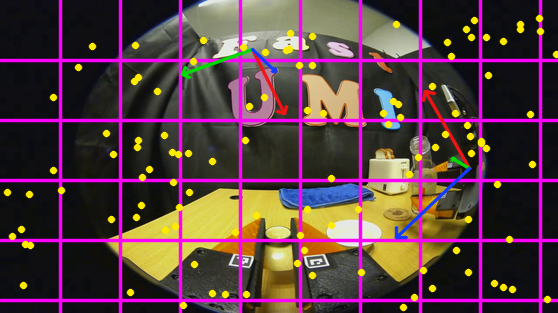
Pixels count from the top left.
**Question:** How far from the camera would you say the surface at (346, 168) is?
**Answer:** 0.641 m

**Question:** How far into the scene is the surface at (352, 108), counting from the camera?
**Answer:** 0.599 m

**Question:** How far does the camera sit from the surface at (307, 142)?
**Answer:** 0.640 m

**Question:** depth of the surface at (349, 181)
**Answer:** 0.650 m

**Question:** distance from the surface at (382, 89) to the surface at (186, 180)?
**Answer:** 1.264 m

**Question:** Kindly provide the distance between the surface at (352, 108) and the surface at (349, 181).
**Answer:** 0.433 m

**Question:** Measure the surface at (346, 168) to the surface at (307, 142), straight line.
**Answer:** 0.252 m

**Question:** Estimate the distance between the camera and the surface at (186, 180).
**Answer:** 0.605 m

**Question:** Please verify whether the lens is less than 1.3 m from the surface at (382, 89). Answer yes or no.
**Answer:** yes

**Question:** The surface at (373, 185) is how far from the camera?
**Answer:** 0.556 m

